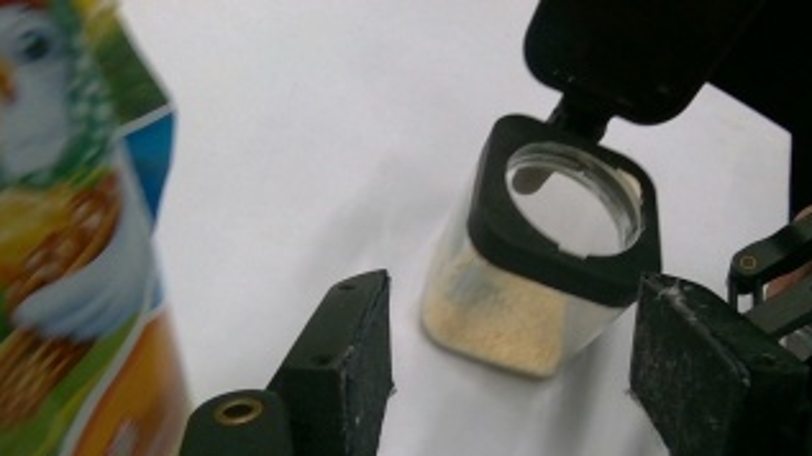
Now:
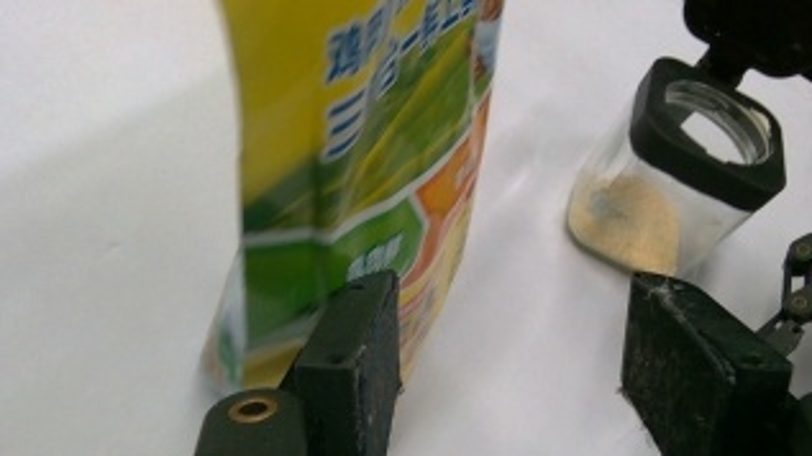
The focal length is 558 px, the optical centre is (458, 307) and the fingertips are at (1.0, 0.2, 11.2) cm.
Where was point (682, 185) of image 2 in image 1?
[539, 286]
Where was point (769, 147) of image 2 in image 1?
[641, 220]
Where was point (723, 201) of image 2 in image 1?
[588, 299]
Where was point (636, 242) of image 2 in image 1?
[502, 341]
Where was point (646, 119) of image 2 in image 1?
[483, 215]
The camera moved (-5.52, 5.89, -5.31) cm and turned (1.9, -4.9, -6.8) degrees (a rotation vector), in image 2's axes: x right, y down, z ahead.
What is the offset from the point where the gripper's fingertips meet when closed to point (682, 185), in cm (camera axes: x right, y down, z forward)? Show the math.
Match in image 1: (539, 286)
Lens distortion: small
Without the rotation = (539, 286) rotated by (-1.9, 4.9, 6.8) degrees = (589, 317)
Disparity in y = 317 - 185 = 132 px
Pixels from centre = 317 - 307 = 10 px
Depth = (focal length * move down - pixels from centre * move ahead) / disparity = (558 * 5.89 - 10 * (-5.31)) / 132 = (3286.62 - (-53.1)) / 132 = 3339.72 / 132 = 25.3 cm
Right of the camera = (x - centre x) * depth / focal length = (682 - 458) * 25.3 / 558 = 10.2 cm
Down from the camera = (y - centre y) * depth / focal length = (185 - 307) * 25.3 / 558 = -5.5 cm
From the fingertips = (right, down, depth) - fingertips = (10.2, -5.5, 25.3) - (1.0, 0.2, 11.2) = (9.2, -5.7, 14.1) cm
Would the fingertips close on that exact spot? no
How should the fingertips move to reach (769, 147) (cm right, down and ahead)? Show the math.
Match in image 1: (641, 220)
Lens distortion: small
Without the rotation = (641, 220) rotated by (-1.9, 4.9, 6.8) degrees = (703, 262)
Disparity in y = 262 - 147 = 115 px
Pixels from centre = 262 - 307 = -45 px
Depth = (focal length * move down - pixels from centre * move ahead) / disparity = (558 * 5.89 - (-45) * (-5.31)) / 115 = (3286.62 - 238.95) / 115 = 3047.67 / 115 = 26.5 cm
Right of the camera: about 14.9 cm
Down from the camera: about -7.7 cm
From the fingertips = (right, down, depth) - fingertips = (14.9, -7.7, 26.5) - (1.0, 0.2, 11.2) = (13.9, -7.9, 15.3) cm
Would the fingertips close on that exact spot? no
